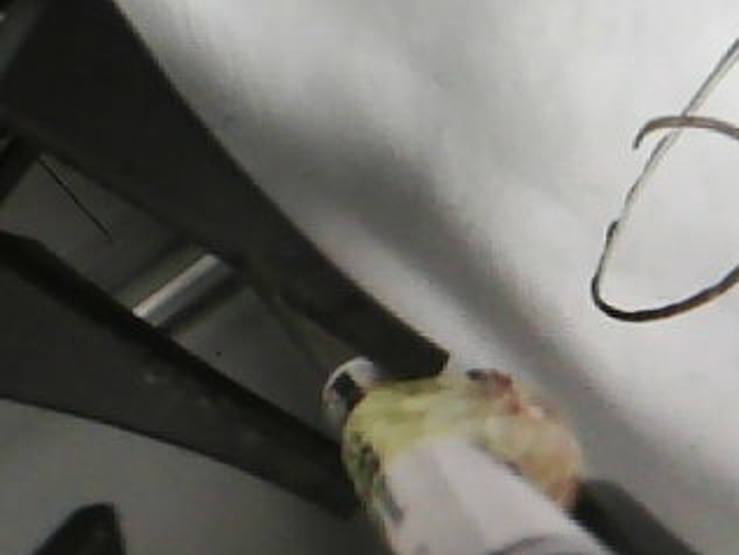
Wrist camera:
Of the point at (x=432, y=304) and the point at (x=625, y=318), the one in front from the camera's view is the point at (x=625, y=318).
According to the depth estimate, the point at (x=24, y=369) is 15.9 centimeters from the camera.
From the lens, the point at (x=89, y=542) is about 10.0 centimeters away.
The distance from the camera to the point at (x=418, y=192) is 28.9 centimeters.
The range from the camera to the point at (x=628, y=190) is 23.6 centimeters.
